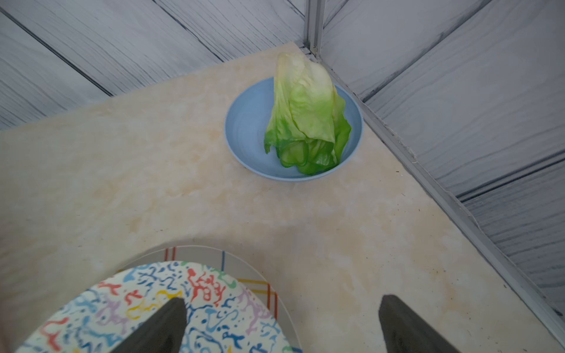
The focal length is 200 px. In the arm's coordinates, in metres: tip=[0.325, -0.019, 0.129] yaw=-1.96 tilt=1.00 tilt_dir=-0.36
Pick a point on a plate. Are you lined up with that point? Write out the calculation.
Plate: at (248, 116)
Going straight down, the gripper lands at: (287, 306)
Offset right in the image ≈ -0.053 m
Offset up in the image ≈ 0.228 m
Image right, in the arm's axes = (cos(yaw), sin(yaw)) = (cos(-1.96), sin(-1.96)) = (-0.379, -0.925)
Image up, in the arm's axes = (-sin(yaw), cos(yaw)) = (0.925, -0.379)
Move = offset right · image right + offset up · image up = -0.053 · (-0.379, -0.925) + 0.228 · (0.925, -0.379) = (0.231, -0.037) m
New position = tip + move = (0.325, -0.019) + (0.231, -0.037) = (0.556, -0.056) m
Length of the move = √(0.231² + (-0.037)²) = 0.234 m
Lined up (within 0.02 m)? 0.234 ≥ 0.02, so no
